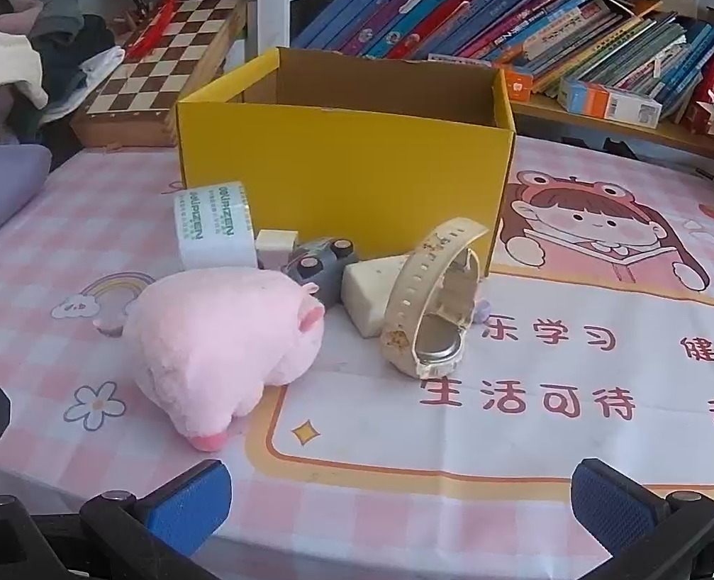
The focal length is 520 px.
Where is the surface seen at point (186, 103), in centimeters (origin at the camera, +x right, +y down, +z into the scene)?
(-12.3, -13.5, 35.1)

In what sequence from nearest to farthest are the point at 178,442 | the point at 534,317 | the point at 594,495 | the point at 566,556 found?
the point at 594,495
the point at 566,556
the point at 178,442
the point at 534,317

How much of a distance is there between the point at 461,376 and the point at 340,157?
166 millimetres

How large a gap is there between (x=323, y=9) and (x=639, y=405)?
675mm

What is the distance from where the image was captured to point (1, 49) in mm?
488

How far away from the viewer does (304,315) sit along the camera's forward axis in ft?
0.891

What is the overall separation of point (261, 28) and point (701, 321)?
619 millimetres

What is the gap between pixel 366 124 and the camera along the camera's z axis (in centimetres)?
33.5

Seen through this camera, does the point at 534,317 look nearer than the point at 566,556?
No

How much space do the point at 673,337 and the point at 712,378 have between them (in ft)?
0.152

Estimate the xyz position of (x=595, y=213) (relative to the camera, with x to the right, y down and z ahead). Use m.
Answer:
(0.239, -0.081, 0.495)

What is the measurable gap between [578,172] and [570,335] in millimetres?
317

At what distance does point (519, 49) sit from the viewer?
2.244 ft

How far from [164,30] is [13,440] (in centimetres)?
60.0

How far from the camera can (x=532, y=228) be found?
461 mm

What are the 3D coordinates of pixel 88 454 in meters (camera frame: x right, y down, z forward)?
(-0.148, 0.086, 0.252)

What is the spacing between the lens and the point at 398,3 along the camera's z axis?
0.677 m

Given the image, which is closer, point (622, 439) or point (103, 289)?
point (622, 439)

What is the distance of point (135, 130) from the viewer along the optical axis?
1.875 feet

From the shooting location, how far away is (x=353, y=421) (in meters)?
0.280

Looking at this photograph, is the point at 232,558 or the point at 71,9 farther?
the point at 71,9

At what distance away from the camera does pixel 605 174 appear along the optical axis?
58.8 cm

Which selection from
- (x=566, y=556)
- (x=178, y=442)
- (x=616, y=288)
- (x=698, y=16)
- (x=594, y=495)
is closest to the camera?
(x=594, y=495)
